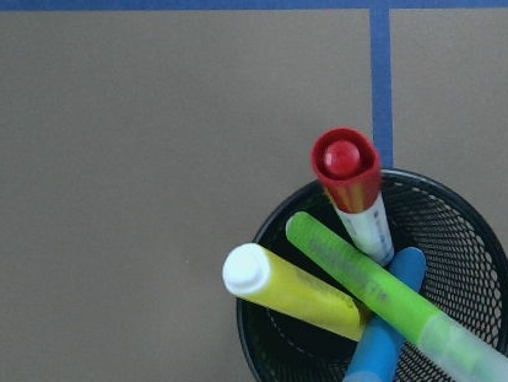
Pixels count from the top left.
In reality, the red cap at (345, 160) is 0.015 m wide.
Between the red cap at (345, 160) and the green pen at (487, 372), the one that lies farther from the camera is the green pen.
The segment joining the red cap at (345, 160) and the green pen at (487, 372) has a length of 0.080 m.
